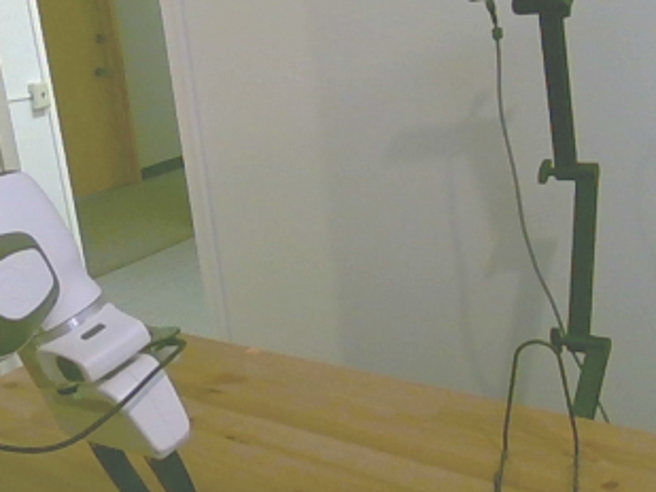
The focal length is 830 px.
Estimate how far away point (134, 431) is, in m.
0.661
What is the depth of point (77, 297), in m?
0.682
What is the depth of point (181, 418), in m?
0.658
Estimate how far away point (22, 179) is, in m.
0.678
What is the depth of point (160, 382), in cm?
65.5
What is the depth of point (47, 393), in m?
0.781
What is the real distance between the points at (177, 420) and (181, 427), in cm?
0.6
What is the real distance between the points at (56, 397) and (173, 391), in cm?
17.2
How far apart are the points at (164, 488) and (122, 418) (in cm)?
7.8
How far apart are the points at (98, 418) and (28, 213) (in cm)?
18.9
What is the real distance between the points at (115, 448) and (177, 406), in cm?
14.8
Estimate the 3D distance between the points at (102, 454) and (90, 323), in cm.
16.2
